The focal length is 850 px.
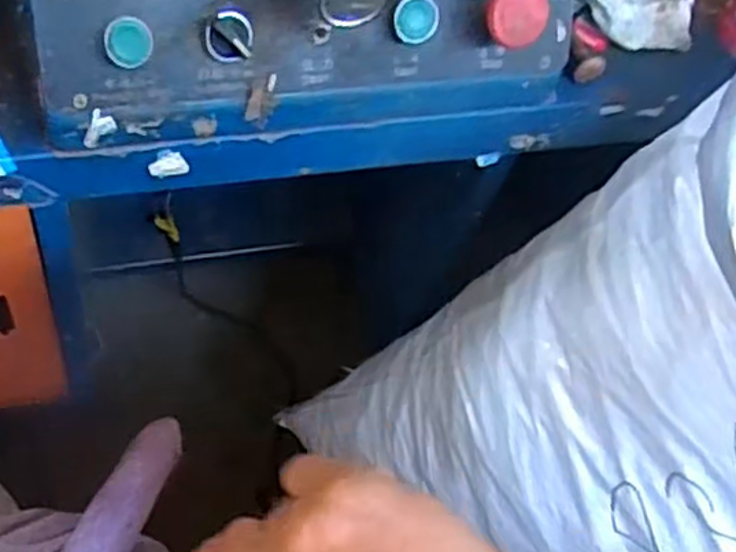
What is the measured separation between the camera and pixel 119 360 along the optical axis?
0.975m

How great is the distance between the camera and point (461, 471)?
2.251 feet

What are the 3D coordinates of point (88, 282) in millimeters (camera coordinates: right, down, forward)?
(-304, 6, 895)

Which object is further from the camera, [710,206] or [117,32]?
[710,206]

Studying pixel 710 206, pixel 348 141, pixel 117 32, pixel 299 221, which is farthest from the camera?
pixel 299 221

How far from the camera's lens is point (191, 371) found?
103.0 cm

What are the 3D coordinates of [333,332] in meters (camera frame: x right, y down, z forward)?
(-0.041, 0.065, 0.983)

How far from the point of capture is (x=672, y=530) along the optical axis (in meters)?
0.581

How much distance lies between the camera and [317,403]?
836mm

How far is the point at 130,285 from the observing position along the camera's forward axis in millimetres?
929

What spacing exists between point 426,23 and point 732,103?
0.569ft

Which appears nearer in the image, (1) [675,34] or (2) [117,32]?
(2) [117,32]

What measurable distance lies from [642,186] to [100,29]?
13.33 inches

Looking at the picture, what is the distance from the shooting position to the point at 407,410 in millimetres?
738

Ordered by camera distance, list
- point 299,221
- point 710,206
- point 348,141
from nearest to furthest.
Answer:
point 710,206 → point 348,141 → point 299,221

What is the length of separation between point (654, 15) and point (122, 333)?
629 millimetres

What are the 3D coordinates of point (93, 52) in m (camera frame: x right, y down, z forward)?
(-0.152, -0.124, 0.462)

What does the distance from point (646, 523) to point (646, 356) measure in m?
0.121

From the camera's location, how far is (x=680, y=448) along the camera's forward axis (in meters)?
0.553

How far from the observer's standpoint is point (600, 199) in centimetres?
61.9

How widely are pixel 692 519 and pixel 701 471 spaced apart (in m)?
0.040

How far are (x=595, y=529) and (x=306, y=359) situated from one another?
46.6 cm

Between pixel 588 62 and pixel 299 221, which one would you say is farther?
pixel 299 221
